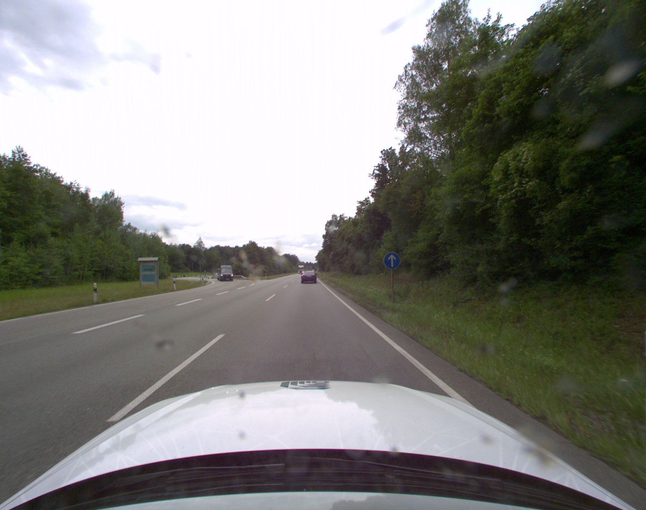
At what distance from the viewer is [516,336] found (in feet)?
22.3

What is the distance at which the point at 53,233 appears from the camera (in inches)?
1547

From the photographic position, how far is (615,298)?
711 centimetres

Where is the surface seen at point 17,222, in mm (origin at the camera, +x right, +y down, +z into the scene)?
(-35238, -3695, 31974)

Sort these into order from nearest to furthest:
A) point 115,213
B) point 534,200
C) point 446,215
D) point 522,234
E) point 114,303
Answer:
point 534,200, point 522,234, point 446,215, point 114,303, point 115,213

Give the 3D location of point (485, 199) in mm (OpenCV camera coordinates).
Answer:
(5421, -1818, 10673)

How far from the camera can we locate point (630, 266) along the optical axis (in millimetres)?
7142

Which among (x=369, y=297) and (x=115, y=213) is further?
(x=115, y=213)

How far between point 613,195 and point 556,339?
352cm

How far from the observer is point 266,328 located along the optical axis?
747 centimetres

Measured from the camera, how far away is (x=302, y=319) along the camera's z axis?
8.82 metres

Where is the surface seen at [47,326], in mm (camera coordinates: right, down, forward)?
(-7866, 2013, 7833)

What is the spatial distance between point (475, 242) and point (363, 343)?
364 inches

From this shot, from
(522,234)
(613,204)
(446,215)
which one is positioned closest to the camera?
(613,204)

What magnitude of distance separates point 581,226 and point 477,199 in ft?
10.3

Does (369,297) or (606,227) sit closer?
(606,227)

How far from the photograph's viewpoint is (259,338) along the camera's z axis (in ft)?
20.8

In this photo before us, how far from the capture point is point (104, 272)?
1708 inches

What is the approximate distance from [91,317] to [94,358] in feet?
19.5

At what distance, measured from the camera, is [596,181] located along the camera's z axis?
24.0ft

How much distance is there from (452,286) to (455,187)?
4.51m

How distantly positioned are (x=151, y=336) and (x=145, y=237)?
230ft
